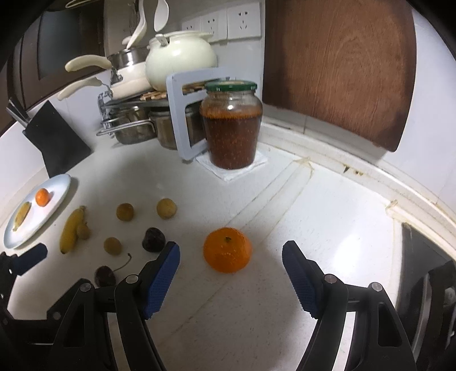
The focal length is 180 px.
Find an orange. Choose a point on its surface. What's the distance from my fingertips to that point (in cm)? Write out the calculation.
Where the fingertips would meet: at (231, 244), depth ≈ 12.9 cm
Orange: at (226, 249), depth ≈ 15.6 cm
Forward = object depth − fingertip depth = 15.6 − 12.9 = 2.7 cm
Right of the fingertips ≈ -0.5 cm
Down from the fingertips ≈ 1.3 cm
Straight-line distance = √(forward² + right² + down²) = √(2.7² + (-0.5)² + 1.3²) = 3.0 cm
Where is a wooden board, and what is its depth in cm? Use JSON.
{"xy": [339, 66], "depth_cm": 17.7}
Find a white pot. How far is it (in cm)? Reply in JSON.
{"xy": [179, 58], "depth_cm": 24.3}
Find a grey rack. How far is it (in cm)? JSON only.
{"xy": [183, 113], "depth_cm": 25.9}
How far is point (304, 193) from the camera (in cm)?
26.1
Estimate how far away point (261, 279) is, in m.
0.167
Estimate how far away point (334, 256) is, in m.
0.178
